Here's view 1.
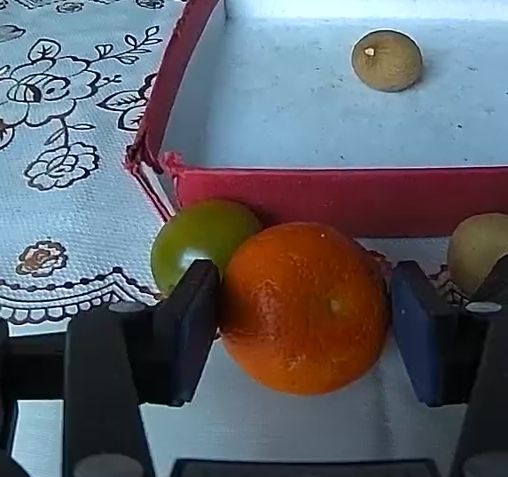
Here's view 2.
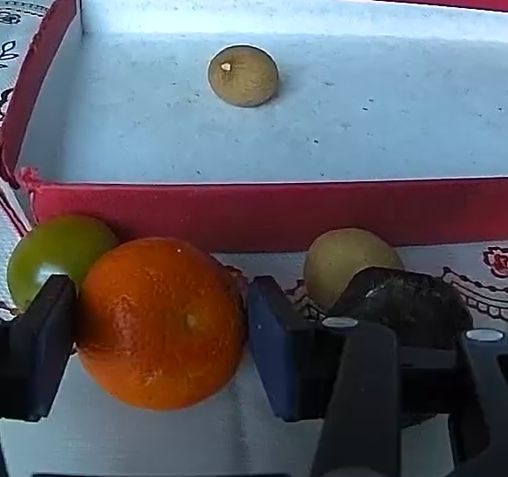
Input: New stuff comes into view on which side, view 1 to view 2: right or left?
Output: right
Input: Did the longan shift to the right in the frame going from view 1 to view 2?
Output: no
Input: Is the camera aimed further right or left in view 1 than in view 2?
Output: left
